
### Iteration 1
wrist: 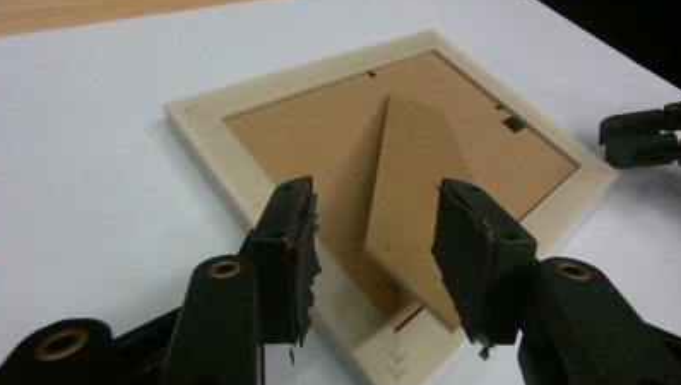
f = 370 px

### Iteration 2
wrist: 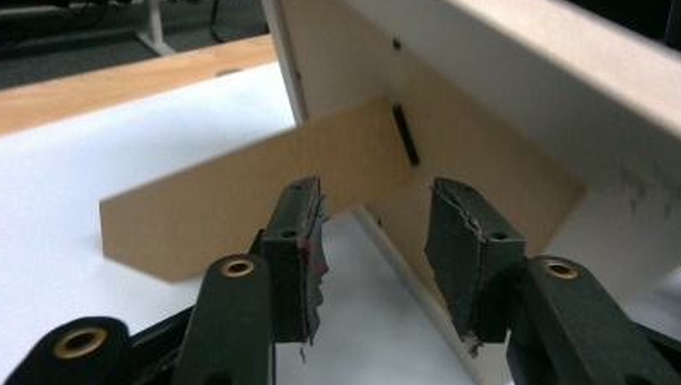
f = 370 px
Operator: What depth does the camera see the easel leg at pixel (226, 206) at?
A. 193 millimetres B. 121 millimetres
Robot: A. 193 millimetres
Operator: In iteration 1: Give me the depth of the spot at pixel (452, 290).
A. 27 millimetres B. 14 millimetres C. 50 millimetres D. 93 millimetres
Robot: D. 93 millimetres
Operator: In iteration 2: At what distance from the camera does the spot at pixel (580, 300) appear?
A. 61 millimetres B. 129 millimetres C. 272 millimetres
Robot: A. 61 millimetres
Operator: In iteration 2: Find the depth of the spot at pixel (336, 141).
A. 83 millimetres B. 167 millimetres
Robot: B. 167 millimetres
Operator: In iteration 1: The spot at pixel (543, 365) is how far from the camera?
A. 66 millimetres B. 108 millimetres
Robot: A. 66 millimetres
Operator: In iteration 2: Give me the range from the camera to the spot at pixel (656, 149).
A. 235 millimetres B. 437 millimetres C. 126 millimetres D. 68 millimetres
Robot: D. 68 millimetres
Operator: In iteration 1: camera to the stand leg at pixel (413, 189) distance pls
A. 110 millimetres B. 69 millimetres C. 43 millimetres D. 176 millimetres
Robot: D. 176 millimetres
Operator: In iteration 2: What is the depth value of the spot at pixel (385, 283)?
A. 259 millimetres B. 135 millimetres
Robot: A. 259 millimetres
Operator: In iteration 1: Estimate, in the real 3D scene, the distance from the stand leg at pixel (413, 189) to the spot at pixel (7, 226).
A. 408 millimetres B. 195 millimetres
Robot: B. 195 millimetres
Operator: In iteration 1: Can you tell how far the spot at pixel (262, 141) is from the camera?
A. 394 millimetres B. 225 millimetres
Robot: B. 225 millimetres
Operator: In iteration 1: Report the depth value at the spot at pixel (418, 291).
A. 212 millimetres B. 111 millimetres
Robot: B. 111 millimetres
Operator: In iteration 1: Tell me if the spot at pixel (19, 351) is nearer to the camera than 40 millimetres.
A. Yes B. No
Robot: B. No
